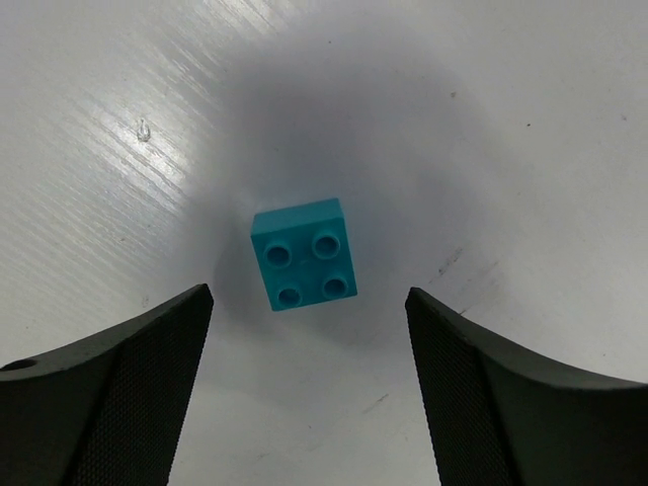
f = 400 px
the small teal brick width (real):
3.0 cm
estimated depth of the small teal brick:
12.9 cm
